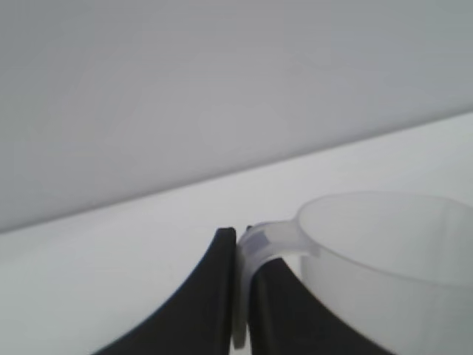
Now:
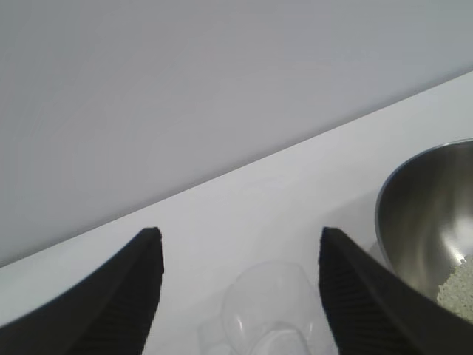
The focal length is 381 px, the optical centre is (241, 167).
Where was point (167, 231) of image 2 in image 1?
[225, 184]
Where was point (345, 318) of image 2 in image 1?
on the gripper
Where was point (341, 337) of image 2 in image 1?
on the gripper
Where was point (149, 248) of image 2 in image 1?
on the gripper
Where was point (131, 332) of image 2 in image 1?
on the gripper
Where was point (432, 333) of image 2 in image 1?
on the gripper
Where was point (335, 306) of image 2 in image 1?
on the gripper
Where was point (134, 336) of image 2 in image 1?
on the gripper
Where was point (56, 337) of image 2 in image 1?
on the gripper
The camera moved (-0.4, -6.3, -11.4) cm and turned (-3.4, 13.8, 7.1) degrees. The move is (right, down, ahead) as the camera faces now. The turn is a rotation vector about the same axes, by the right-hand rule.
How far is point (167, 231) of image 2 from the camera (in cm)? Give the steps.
Match in image 1: (225, 184)
Lens distortion: small
Corrected for the turn = (225, 184) rotated by (3.4, -13.8, -7.1) degrees = (131, 169)
Disparity in y = 169 − 231 = -62 px
Pixels from centre = 169 − 167 = 2 px
Depth = (focal length × move down − pixels from centre × move ahead) / disparity = (381 × (-6.3) − 2 × (-11.4)) / (-62) = (-2400.3 − (-22.8)) / (-62) = -2377.5 / (-62) = 38.3 cm
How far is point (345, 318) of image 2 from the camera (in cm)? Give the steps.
Match in image 1: it moves with the camera, so can't triangulate
Depth by eye ≈ 9.9 cm
